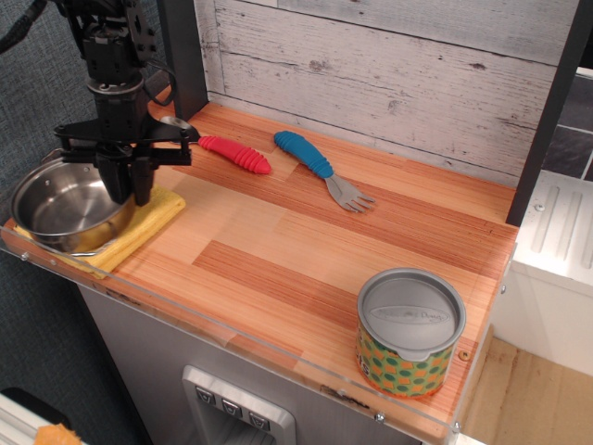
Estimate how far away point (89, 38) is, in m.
0.380
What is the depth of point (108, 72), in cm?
39.5
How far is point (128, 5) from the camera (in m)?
0.362
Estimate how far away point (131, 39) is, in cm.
38.0
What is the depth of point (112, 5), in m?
0.347
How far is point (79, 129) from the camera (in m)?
0.435
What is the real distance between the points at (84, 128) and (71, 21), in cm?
8.8
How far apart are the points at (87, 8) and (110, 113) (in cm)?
8.3
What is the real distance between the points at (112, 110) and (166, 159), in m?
0.058
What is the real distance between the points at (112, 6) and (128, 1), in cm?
1.7
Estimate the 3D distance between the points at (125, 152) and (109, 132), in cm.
2.7
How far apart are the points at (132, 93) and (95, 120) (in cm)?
6.2
